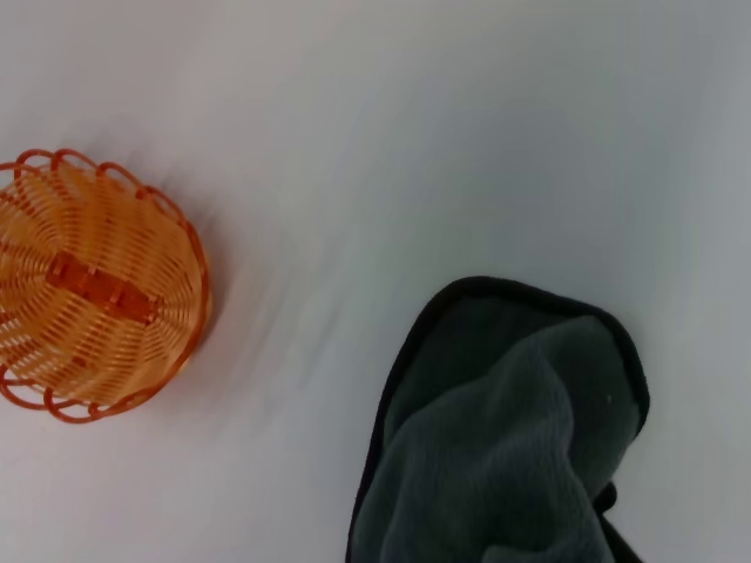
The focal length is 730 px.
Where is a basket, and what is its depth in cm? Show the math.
Pixel: (106, 287)
Edge pixels: (105, 163), (105, 415)
Apparent size = 415 − 163 = 252 px
Real size ≈ 12.9 cm
Distance = focal length × real size / apparent size = 730 × 12.9 / 252 = 37.4 cm
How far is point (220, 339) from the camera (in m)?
0.370
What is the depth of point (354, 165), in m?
0.363
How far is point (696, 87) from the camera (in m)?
0.342
